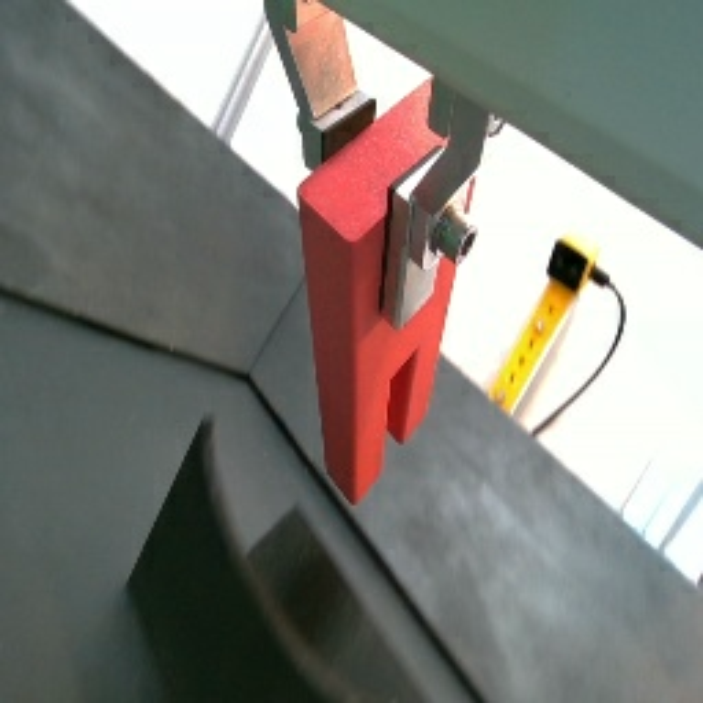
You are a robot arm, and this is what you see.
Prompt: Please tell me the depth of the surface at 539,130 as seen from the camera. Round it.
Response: approx. 3 in

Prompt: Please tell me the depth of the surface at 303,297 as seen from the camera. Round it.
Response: approx. 23 in

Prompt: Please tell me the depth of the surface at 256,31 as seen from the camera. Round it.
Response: approx. 39 in

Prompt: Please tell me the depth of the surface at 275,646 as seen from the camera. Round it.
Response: approx. 6 in

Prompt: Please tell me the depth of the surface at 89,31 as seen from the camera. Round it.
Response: approx. 15 in

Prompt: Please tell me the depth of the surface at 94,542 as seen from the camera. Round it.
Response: approx. 8 in

